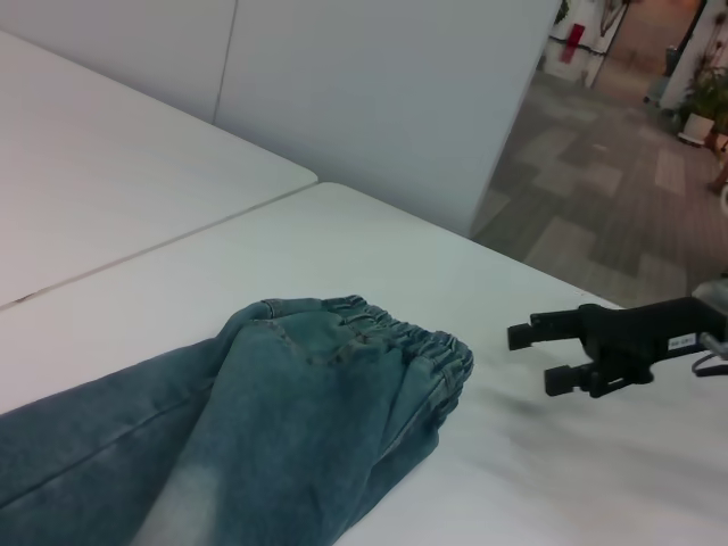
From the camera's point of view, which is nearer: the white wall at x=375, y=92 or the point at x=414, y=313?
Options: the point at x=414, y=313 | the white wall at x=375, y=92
the point at x=414, y=313
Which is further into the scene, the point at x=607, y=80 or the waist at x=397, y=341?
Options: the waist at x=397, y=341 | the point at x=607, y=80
the point at x=607, y=80
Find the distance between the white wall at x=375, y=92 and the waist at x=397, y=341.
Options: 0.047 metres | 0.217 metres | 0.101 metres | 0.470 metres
0.470 metres
